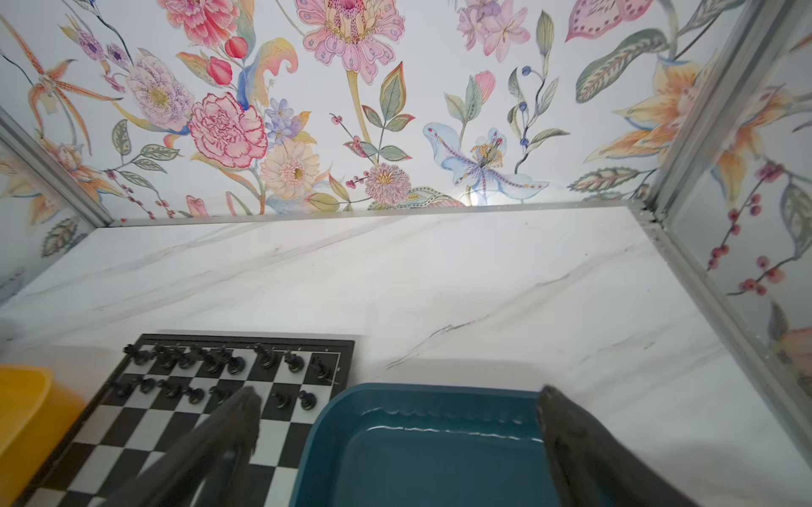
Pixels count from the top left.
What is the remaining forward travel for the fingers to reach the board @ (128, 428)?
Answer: around 13.4 cm
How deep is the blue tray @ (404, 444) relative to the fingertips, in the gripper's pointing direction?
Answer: around 10.3 cm
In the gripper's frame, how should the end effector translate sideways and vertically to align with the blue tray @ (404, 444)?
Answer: 1.1 cm right; 20.7 cm down
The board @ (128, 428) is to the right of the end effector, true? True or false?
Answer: false
